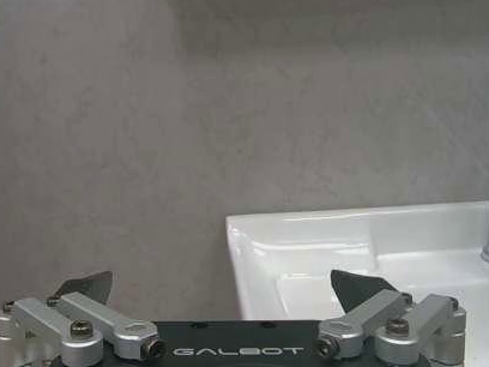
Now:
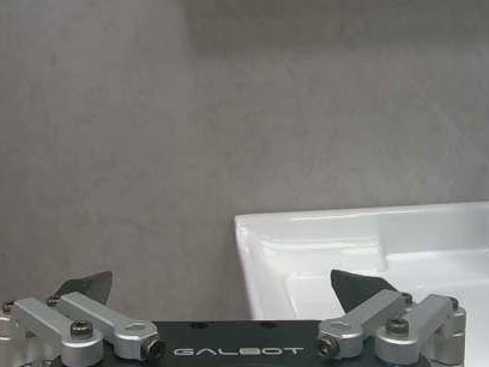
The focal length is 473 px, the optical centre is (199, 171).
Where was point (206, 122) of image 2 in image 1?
[198, 123]
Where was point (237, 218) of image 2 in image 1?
[229, 219]
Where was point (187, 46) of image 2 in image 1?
[178, 46]
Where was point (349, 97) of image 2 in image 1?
[340, 98]
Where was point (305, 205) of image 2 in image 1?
[296, 206]
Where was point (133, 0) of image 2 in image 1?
[124, 1]
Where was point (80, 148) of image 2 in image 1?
[71, 149]
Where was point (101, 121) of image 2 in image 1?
[92, 122]
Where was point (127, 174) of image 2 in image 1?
[119, 175]
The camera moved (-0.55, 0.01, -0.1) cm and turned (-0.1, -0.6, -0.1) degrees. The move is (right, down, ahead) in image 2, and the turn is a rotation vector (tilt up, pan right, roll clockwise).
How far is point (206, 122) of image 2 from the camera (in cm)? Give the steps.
Match in image 1: (198, 123)
Lens distortion: small
With the camera's turn undone = (198, 123) rotated by (0.1, 0.6, 0.1) degrees = (203, 122)
Parallax in x = 203 - 206 = -3 px, too small to triangulate
Depth ≈ 69.6 cm
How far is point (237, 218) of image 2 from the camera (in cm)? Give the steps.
Match in image 1: (229, 219)
Lens distortion: small
With the camera's turn undone = (229, 219) rotated by (0.1, 0.6, 0.1) degrees = (234, 218)
Parallax in x = 234 - 237 = -3 px, too small to triangulate
Depth ≈ 70.8 cm
